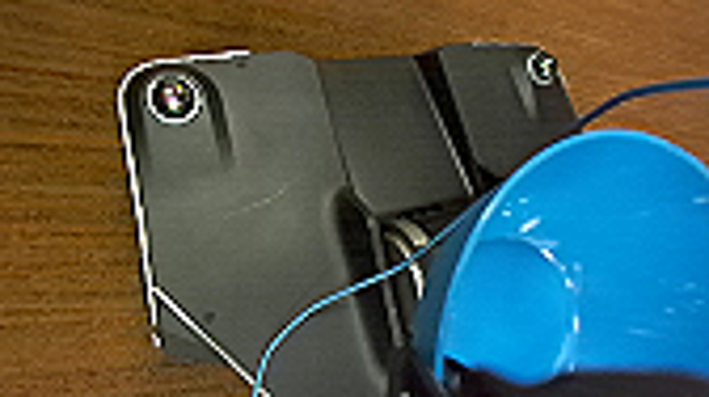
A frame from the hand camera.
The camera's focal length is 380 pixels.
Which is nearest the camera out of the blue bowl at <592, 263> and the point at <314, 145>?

Pretty sure it's the blue bowl at <592, 263>.

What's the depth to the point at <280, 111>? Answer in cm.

The depth is 46.1 cm.

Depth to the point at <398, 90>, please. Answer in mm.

It's 572 mm away.

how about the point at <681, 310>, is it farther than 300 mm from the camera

no

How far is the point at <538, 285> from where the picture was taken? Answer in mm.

Roughly 201 mm.

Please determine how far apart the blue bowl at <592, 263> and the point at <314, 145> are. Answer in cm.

Somewhere around 33.0 cm.

